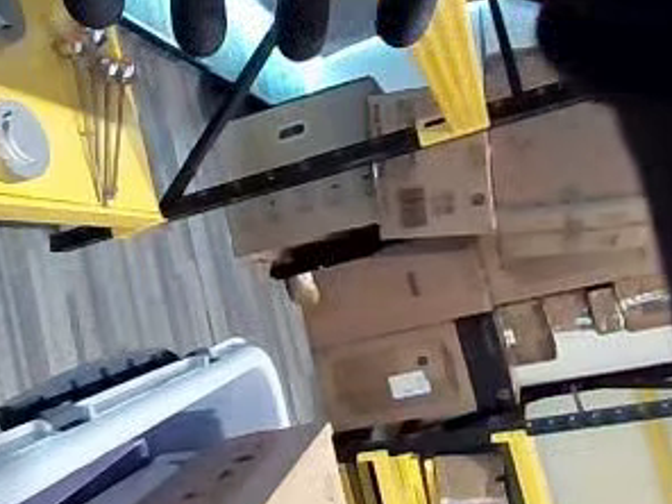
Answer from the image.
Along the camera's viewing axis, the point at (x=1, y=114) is 0.6 meters out.
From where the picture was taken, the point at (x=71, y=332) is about 0.9 meters away.
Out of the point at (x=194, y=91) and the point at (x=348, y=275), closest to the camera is the point at (x=194, y=91).
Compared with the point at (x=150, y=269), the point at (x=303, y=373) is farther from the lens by 0.5 meters.
